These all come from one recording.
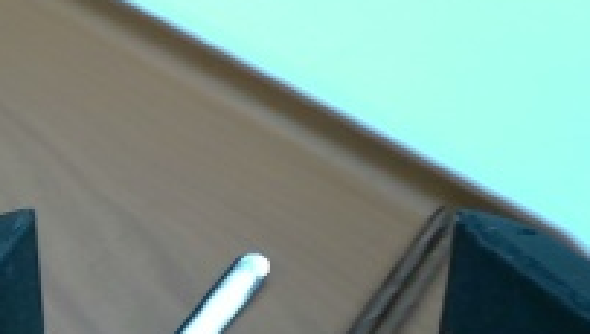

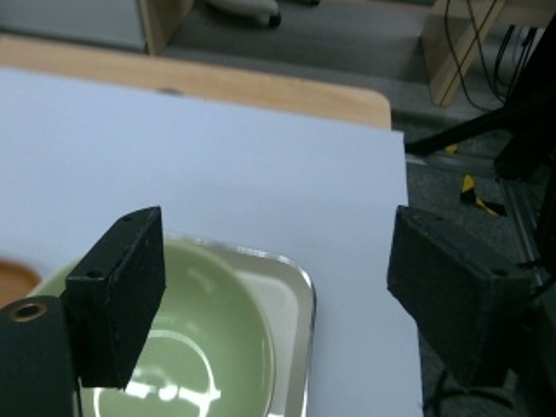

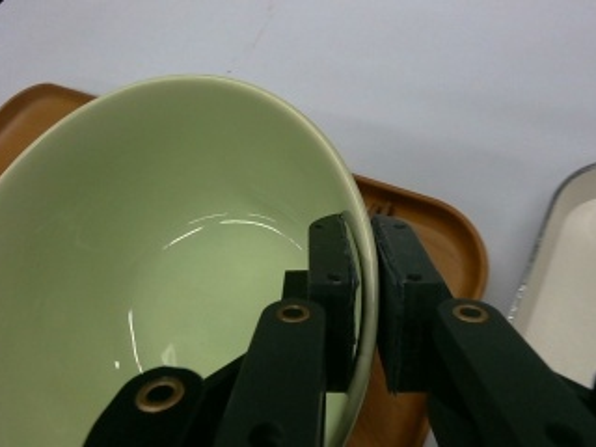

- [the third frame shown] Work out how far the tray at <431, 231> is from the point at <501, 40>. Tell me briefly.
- Estimated: 13.4 cm.
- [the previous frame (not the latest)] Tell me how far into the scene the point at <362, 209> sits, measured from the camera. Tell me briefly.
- 30.9 cm.
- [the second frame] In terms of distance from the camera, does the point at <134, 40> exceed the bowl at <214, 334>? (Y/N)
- Y
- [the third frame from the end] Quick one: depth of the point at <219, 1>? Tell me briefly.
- Roughly 27.5 cm from the viewpoint.
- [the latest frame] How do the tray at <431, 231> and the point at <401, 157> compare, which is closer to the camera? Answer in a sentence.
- The tray at <431, 231> is in front.
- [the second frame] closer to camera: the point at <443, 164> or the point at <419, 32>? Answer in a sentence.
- The point at <443, 164> is the nearer one.
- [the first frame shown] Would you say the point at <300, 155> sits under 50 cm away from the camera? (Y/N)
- Y
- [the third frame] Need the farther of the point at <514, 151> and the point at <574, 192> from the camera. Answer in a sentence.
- The point at <514, 151> is more distant.
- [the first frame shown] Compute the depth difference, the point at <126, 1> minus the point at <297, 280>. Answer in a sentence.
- My estimate is 6.2 cm.
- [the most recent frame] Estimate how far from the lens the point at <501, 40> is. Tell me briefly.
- Roughly 23.0 cm.
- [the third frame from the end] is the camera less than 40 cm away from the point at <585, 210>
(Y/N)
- Y
